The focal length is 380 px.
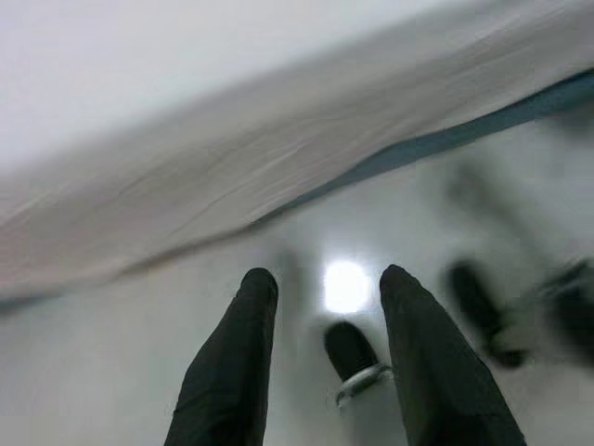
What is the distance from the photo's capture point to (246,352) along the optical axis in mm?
70

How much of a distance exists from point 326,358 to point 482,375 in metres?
0.579

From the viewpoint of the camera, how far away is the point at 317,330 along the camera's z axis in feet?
2.063

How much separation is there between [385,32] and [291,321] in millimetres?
514

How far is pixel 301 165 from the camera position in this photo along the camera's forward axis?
0.999 feet

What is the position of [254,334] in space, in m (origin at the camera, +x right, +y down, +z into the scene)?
(-0.009, 0.022, 0.074)

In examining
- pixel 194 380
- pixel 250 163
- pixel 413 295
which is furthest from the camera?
pixel 250 163

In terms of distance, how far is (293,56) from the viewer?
20.8 centimetres

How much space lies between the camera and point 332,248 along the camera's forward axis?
0.649 m

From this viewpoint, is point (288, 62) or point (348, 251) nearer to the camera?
point (288, 62)

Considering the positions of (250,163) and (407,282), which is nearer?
(407,282)

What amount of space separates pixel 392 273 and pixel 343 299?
54.6 centimetres

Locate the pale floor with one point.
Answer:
(111, 371)

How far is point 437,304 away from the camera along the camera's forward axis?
0.085 meters

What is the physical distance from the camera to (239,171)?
0.899ft

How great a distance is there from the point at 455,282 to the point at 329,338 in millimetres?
226

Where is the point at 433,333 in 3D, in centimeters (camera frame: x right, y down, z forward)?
(2.6, 2.1, 7.3)

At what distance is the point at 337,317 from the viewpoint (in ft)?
2.057
